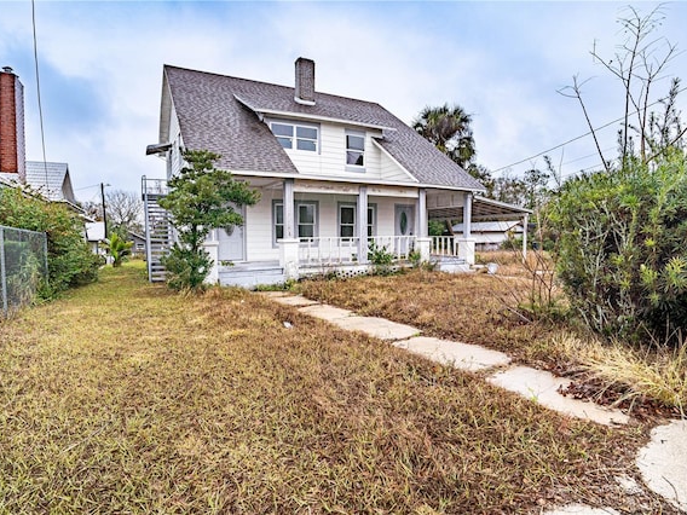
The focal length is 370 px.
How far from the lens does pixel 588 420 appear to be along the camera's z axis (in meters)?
2.66

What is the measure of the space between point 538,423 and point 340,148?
12.3 metres

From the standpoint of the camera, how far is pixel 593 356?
11.8ft

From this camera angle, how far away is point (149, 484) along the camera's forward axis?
1.94m

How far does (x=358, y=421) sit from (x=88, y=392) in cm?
230

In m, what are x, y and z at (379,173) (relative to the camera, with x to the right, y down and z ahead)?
(1.39, -3.32, 14.55)

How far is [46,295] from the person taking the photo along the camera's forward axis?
7748mm

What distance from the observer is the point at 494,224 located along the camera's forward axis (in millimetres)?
33178

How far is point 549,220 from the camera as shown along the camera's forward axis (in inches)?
181

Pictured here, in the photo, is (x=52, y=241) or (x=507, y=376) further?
(x=52, y=241)

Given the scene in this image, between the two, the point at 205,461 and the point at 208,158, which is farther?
the point at 208,158

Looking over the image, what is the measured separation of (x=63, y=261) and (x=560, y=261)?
409 inches

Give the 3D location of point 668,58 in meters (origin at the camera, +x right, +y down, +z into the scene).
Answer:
(3.90, -2.40, 4.57)

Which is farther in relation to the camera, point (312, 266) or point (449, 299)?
point (312, 266)

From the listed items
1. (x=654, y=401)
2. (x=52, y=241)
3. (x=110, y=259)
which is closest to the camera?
(x=654, y=401)

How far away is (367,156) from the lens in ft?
47.1

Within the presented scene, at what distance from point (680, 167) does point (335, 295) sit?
5862mm

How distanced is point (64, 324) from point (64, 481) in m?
4.45

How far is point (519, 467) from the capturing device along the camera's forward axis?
2.10 m

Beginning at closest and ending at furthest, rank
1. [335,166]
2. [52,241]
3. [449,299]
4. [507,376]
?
1. [507,376]
2. [449,299]
3. [52,241]
4. [335,166]

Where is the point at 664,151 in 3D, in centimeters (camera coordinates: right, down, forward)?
(342, -113, 405)

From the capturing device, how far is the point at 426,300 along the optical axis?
713 cm

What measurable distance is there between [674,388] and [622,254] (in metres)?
1.33
